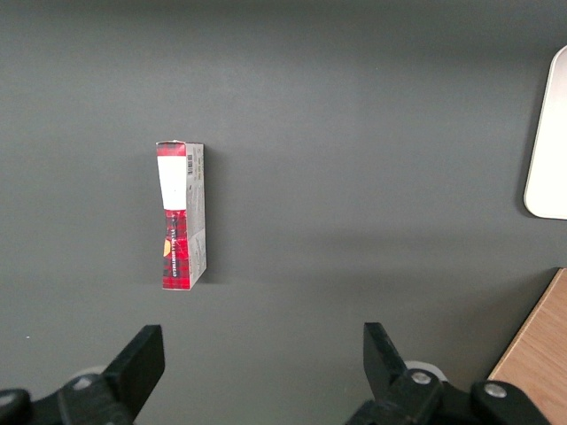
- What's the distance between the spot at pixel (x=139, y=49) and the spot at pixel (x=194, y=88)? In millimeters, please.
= 96
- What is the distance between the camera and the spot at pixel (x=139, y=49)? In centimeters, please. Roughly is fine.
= 50
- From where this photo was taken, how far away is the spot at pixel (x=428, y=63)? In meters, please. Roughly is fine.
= 0.50
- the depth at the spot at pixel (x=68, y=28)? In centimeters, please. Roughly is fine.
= 50
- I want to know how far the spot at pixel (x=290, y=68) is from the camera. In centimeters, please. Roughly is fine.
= 51
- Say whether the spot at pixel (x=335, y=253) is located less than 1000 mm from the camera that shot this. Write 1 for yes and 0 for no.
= 1
